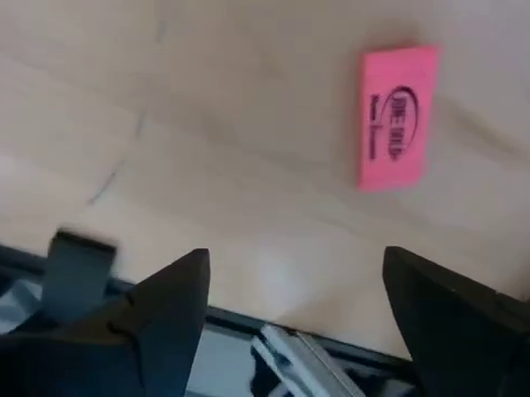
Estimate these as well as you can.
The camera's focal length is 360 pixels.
Input: Give me the width of the pink eraser seen at x=398, y=115, please. Reply in plain English.
Output: About 2.3 centimeters across.
Input: Which one is closer up, the black frame rail seen at x=17, y=260 or the pink eraser seen at x=398, y=115? Reply in plain English.
Output: The pink eraser is in front.
